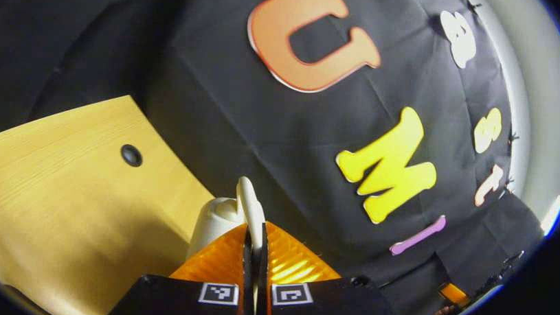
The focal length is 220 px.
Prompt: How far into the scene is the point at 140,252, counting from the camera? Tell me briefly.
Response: About 0.248 m from the camera.

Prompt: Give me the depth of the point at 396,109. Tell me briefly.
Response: About 0.510 m.

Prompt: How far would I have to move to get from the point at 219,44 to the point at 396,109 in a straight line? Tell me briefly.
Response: It's about 0.470 m.

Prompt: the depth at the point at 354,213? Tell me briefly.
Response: Its depth is about 0.619 m.

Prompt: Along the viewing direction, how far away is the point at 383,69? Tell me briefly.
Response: Looks like 0.467 m.

